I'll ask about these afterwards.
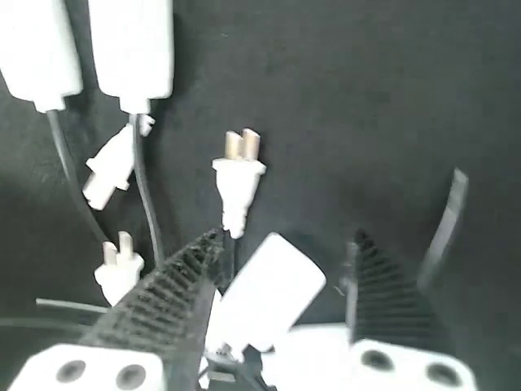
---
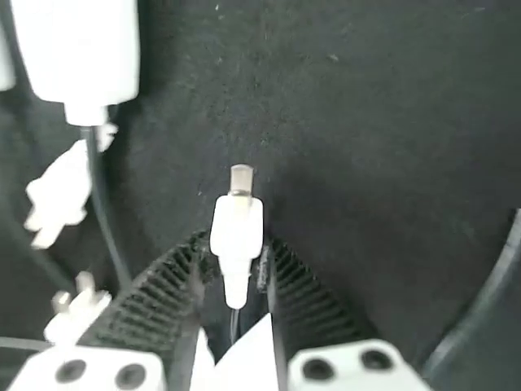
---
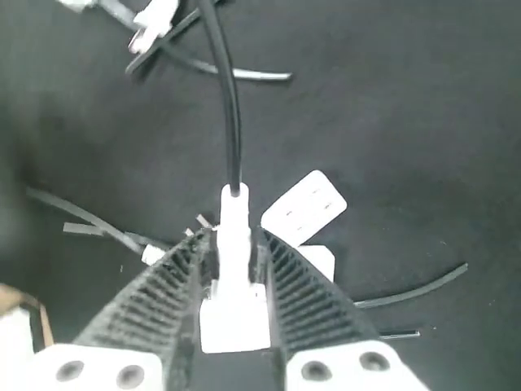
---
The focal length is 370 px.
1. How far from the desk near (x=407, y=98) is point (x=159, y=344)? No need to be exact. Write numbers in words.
Two hundred seventeen millimetres
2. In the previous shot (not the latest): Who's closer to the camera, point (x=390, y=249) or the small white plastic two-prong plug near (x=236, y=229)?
The small white plastic two-prong plug near (x=236, y=229)
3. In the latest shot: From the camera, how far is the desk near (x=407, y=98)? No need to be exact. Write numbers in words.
Two hundred thirty-eight millimetres
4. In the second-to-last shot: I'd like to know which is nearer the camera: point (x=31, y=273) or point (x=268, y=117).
Point (x=268, y=117)
